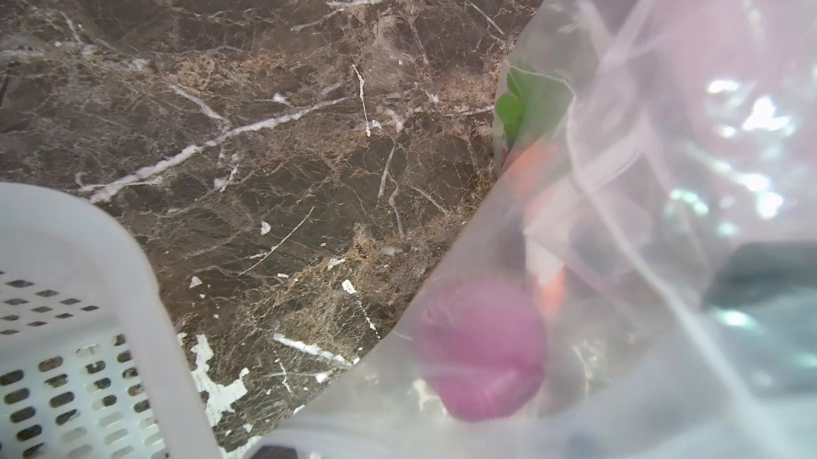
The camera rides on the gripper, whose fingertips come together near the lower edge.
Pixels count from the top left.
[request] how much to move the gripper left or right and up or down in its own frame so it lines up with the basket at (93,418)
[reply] Move the gripper 18 cm to the left and 6 cm down.
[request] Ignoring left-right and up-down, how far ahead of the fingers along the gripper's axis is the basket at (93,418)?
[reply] Roughly 6 cm ahead of the tips.
